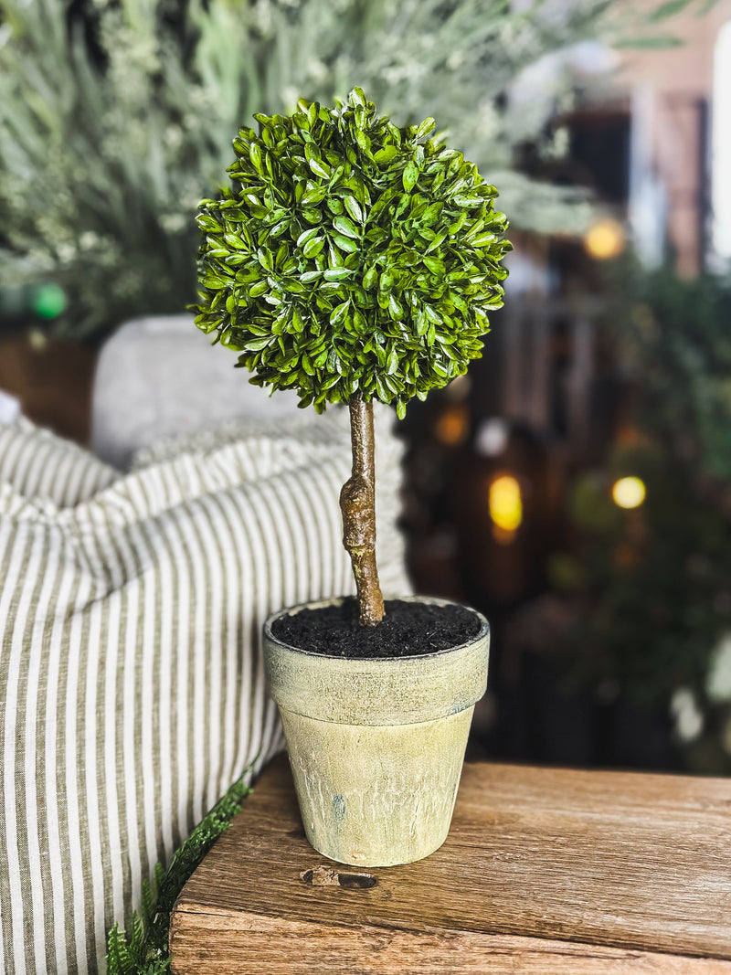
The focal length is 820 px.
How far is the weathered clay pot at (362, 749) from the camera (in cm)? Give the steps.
Endpoints: (339, 599), (339, 861)
Actual size ≈ 19.4 cm
Apparent size = 861 − 599 = 262 px
Depth = focal length × actual size / apparent size = 820 × 19.4 / 262 = 60.7 cm
